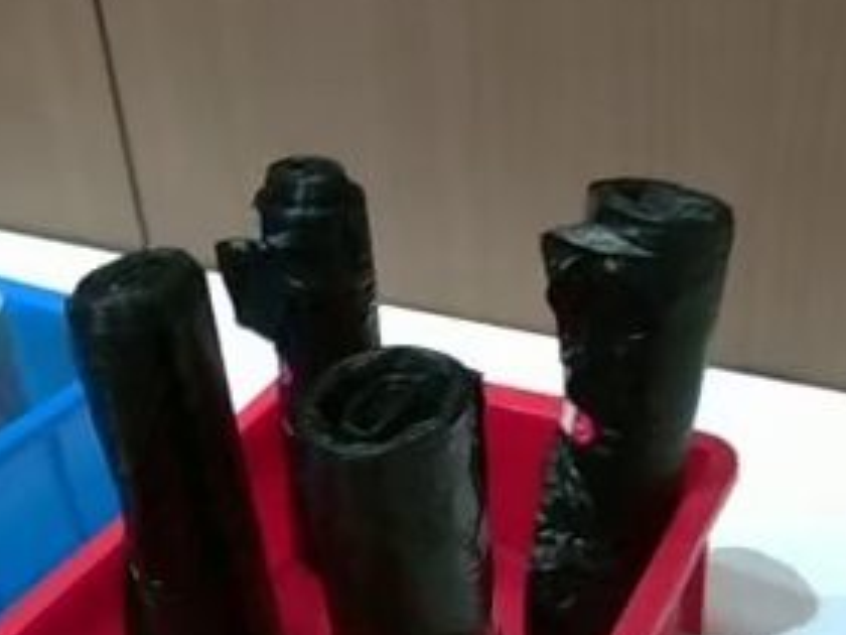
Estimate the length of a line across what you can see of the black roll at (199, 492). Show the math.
Actual size ≈ 3.7 cm
Edges: (121, 507), (246, 484)
Size in pixels = √((246 - 121)² + (507 - 484)²) = 127 px
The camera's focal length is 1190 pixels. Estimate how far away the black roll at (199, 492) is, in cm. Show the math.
Distance from the camera = focal length × actual size / size in pixels = 1190 × 3.7 / 127 = 34.7 cm
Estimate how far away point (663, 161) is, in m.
0.555
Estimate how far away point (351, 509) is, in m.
0.266
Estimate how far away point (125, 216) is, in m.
0.751
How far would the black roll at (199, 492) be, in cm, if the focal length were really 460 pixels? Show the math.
Distance from the camera = focal length × actual size / size in pixels = 460 × 3.7 / 127 = 13.4 cm
